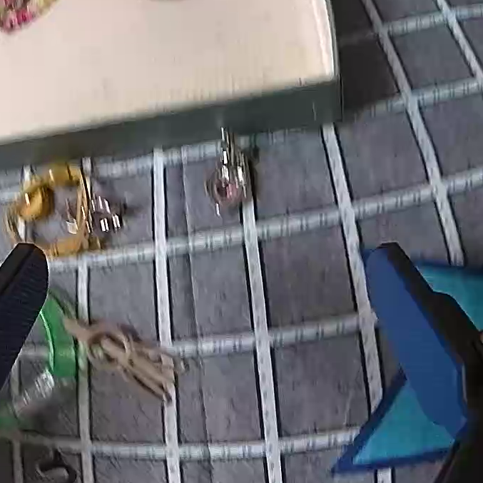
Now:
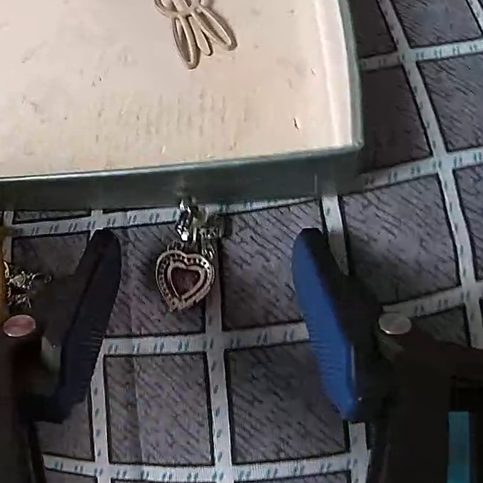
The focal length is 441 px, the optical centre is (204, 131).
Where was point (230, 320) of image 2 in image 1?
[261, 218]
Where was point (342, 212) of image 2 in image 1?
[337, 136]
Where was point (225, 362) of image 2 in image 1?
[259, 249]
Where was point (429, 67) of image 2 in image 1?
[398, 36]
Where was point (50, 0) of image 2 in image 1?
[108, 9]
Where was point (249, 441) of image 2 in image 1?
[279, 307]
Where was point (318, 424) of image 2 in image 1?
[331, 289]
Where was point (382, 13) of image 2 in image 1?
[362, 2]
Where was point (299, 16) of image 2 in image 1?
[300, 8]
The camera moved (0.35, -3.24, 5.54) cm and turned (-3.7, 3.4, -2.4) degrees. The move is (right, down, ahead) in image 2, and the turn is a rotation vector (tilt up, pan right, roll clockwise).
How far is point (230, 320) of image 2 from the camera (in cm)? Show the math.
Match in image 1: (261, 218)
Lens distortion: too large to triangulate
Depth ≈ 12.2 cm
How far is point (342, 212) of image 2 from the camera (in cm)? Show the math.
Match in image 1: (337, 136)
Lens distortion: too large to triangulate
Depth ≈ 12.9 cm
